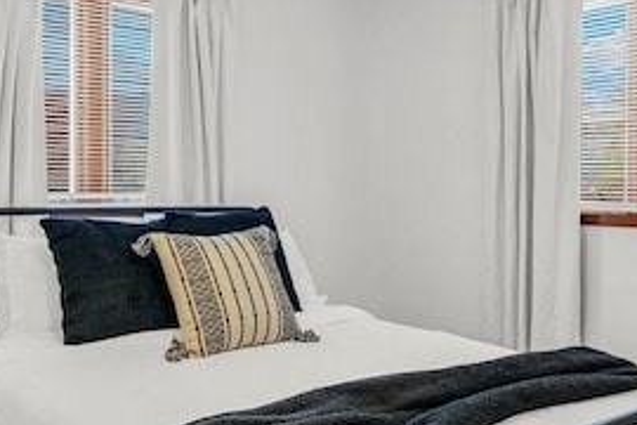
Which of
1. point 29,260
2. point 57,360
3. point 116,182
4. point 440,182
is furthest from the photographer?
point 440,182

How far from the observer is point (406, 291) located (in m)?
4.56

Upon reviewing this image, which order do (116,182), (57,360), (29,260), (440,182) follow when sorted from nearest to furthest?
1. (57,360)
2. (29,260)
3. (116,182)
4. (440,182)

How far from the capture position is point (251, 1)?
410 cm

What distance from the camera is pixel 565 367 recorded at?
86.6 inches

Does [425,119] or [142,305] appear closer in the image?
[142,305]

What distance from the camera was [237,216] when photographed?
10.3ft

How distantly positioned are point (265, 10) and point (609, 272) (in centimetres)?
223

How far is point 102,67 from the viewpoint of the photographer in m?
3.48

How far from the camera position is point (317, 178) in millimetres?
4458

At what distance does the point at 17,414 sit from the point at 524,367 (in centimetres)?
139

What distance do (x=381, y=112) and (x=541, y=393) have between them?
2.96 m

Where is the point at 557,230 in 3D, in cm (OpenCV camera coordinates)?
(114, 8, 375)

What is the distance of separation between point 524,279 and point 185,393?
7.61 feet

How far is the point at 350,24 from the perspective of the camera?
15.2ft

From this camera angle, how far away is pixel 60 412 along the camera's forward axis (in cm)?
187

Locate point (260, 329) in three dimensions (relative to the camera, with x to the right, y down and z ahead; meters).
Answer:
(-0.20, 0.40, 2.59)

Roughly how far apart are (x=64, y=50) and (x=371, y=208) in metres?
2.14

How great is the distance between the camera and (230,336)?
2.51m

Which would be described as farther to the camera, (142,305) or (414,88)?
(414,88)

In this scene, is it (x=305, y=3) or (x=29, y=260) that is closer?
(x=29, y=260)

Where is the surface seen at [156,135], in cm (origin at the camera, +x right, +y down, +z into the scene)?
(-80, -38, 364)

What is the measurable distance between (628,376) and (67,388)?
155 centimetres
